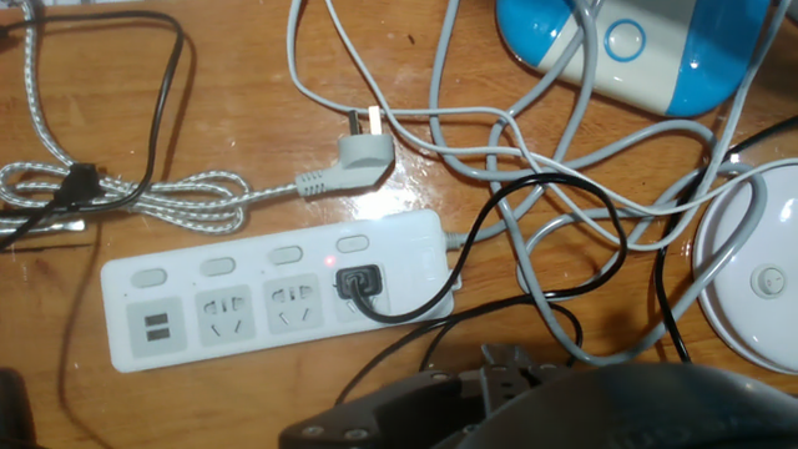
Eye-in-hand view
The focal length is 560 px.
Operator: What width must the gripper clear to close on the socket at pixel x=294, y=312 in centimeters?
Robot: 3.4 centimetres
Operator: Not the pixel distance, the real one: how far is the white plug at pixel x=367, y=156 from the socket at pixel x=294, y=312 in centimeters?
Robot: 10.7 centimetres
